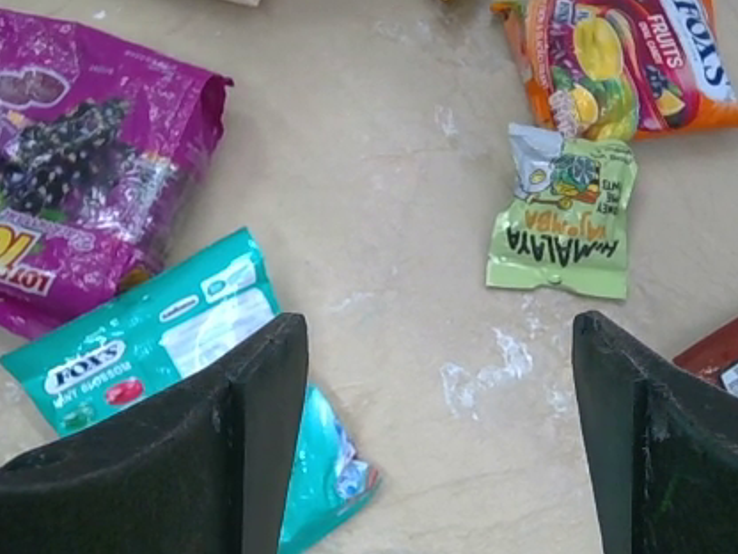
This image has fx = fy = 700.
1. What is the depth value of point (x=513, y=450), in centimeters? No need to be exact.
I'd estimate 40cm.
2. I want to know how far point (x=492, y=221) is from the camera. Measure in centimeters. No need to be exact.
Around 44cm.
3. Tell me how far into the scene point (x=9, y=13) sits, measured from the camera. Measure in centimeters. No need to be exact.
The depth is 40cm.
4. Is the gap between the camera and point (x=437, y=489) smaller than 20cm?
no
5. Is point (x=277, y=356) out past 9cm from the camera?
yes
